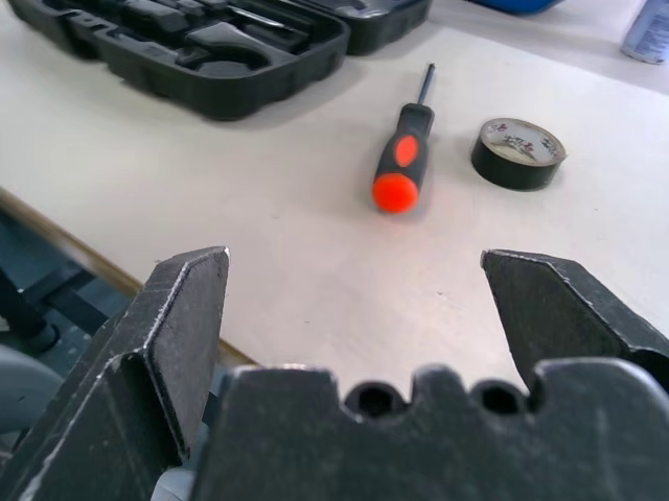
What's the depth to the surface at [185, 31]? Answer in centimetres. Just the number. 30.2
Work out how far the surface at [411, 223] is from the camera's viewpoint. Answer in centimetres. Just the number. 22.0
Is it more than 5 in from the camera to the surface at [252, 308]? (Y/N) Y.
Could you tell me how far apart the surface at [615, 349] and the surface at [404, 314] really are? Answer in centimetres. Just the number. 12.0
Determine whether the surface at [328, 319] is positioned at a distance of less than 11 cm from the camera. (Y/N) N.
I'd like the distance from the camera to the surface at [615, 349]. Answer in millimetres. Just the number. 61
